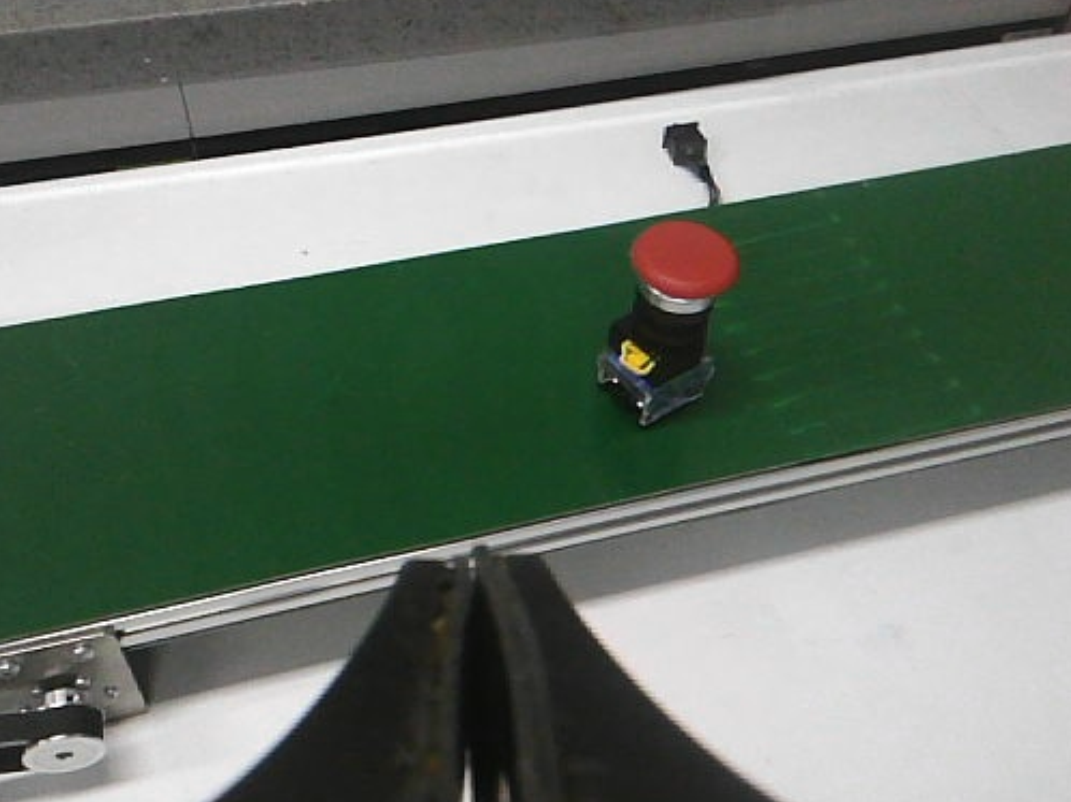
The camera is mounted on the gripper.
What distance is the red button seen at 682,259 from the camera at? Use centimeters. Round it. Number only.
37
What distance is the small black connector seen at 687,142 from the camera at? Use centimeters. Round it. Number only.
62
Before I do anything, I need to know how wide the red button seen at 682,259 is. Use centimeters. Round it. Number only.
4
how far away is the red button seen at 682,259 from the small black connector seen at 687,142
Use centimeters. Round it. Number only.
28
